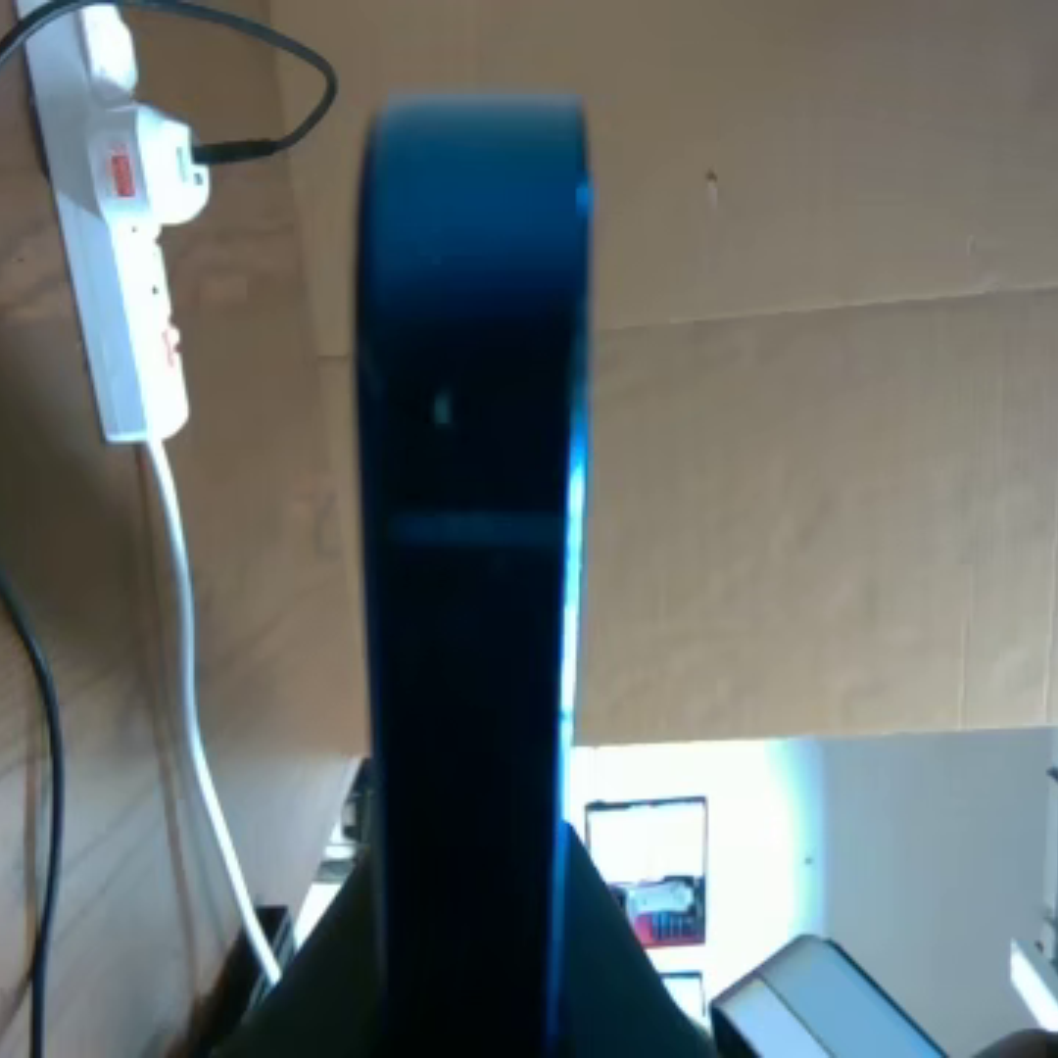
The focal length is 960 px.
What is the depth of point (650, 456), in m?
0.87
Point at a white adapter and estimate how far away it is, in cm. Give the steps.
Location: (119, 148)
Opposite edges: (61, 237), (199, 208)
Size in the image = sqrt((199 - 61)^2 + (237 - 208)^2) = 141 px
Actual size: about 6.3 cm
Distance = focal length * actual size / size in the image = 960 * 6.3 / 141 = 42.9 cm
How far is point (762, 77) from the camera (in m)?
0.78
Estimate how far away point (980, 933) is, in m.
3.55
